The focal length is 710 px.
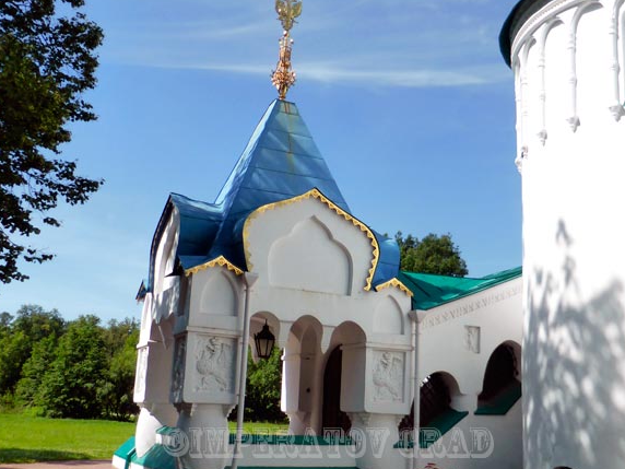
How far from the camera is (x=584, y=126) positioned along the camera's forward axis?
11359mm

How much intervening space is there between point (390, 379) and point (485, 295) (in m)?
2.86

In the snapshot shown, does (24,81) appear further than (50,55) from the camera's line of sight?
No

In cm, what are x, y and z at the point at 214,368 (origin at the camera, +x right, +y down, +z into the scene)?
(-155, 214, 1130)

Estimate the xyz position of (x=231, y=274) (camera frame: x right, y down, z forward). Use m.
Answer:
(-1.32, 0.66, 11.61)

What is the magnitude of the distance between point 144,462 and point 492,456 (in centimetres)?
644

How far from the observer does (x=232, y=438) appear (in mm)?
11736

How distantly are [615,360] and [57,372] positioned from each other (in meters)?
39.9

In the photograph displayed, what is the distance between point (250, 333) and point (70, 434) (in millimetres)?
18044

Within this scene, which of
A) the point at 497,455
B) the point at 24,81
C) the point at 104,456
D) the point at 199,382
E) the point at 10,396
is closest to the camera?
the point at 24,81

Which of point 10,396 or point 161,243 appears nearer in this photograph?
point 161,243

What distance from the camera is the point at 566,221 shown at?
11.4 m

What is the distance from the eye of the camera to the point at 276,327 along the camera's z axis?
12.1 meters

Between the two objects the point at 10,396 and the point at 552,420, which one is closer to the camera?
the point at 552,420

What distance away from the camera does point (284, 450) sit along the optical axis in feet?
39.4

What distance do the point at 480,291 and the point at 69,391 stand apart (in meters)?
35.5

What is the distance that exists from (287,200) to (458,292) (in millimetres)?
4190

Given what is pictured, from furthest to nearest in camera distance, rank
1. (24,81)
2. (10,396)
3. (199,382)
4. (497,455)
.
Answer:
(10,396) → (497,455) → (199,382) → (24,81)

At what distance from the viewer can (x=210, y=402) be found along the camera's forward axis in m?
11.2

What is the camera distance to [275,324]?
40.6 feet

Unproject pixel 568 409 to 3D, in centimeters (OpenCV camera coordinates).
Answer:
(396, 270, 1099)

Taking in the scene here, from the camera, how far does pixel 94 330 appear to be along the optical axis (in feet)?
156

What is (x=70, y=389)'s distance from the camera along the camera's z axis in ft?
142
